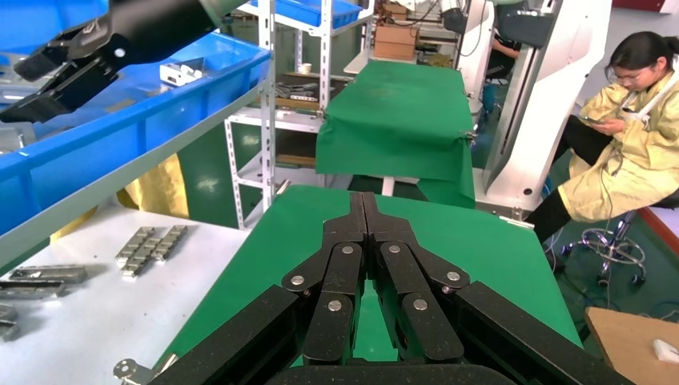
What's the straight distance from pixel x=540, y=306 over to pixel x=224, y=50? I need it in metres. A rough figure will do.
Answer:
0.61 meters
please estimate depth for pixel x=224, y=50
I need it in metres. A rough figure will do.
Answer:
0.56 meters
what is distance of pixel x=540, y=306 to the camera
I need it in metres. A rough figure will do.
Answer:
0.49 meters
